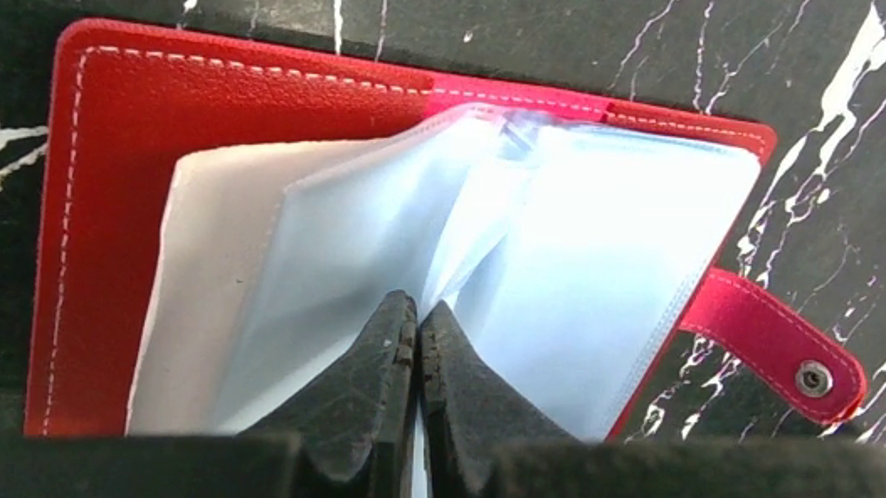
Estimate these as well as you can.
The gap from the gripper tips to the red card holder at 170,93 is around 6.6 centimetres.
